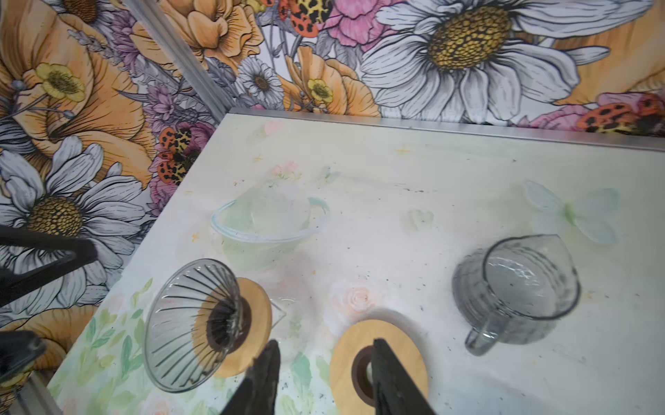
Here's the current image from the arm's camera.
Which is nearer in depth, the surface at (411, 237) or the surface at (113, 83)?
1: the surface at (411, 237) 2: the surface at (113, 83)
Answer: 1
Looking at this photo, what's the depth of the surface at (529, 353)?
1: 3.2 centimeters 2: 27.4 centimeters 3: 13.4 centimeters 4: 6.6 centimeters
Answer: 2
Compare the depth of the surface at (146, 92) and the surface at (466, 359); which is closer to the camera?
1: the surface at (466, 359) 2: the surface at (146, 92)
Answer: 1
Determine the distance from the surface at (466, 359) to the surface at (121, 81).
1: 79.9 centimeters 2: 18.9 centimeters 3: 164.2 centimeters 4: 38.9 centimeters
Answer: 1
Find the distance between the surface at (62, 20) and the surface at (411, 237).
1: 71.6 centimeters 2: 148.5 centimeters
Answer: 1
